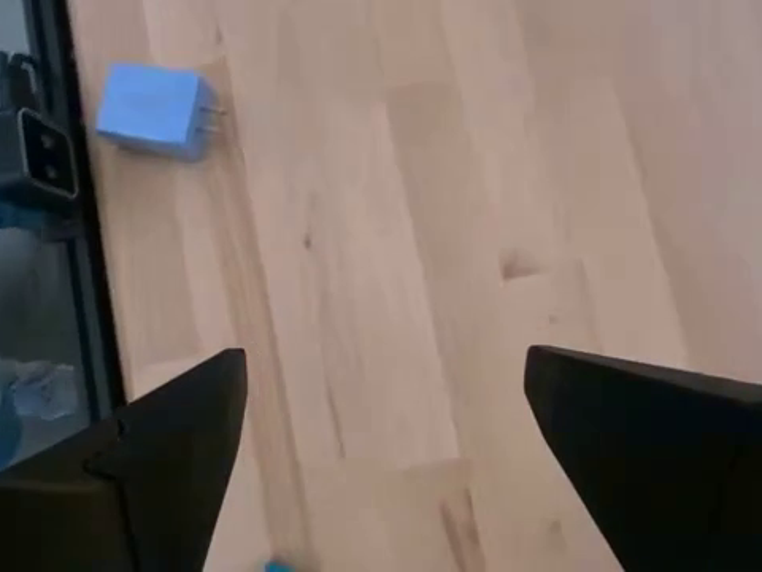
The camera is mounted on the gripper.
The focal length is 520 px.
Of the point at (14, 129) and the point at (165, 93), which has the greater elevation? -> the point at (14, 129)
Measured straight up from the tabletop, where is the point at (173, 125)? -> 2.8 cm
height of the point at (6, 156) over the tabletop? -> 5.8 cm
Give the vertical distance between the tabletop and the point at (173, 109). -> 2.8 cm
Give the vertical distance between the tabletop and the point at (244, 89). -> 0.0 cm
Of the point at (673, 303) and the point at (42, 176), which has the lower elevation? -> the point at (673, 303)
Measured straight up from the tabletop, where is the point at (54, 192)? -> 3.6 cm
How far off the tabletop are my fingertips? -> 20.0 cm
